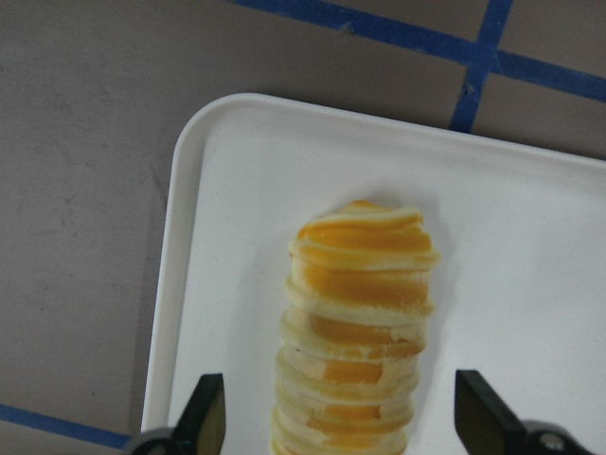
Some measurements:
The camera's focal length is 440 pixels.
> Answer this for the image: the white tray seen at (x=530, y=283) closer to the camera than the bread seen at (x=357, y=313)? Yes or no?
No.
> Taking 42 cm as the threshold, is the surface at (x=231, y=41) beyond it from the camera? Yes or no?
No.
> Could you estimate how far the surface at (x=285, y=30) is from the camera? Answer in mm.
192
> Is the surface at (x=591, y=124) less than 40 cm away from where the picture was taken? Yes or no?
Yes.
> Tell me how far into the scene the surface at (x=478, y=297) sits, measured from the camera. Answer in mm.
214
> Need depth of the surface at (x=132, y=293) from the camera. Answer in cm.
22.3
